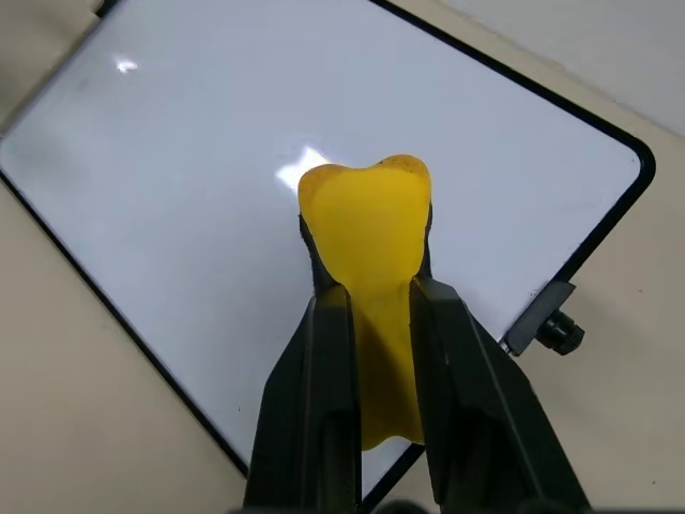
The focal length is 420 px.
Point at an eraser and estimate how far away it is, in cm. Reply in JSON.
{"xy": [364, 209], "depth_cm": 10.3}
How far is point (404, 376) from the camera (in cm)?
9.4
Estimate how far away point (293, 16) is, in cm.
20.4
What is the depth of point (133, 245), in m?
0.204
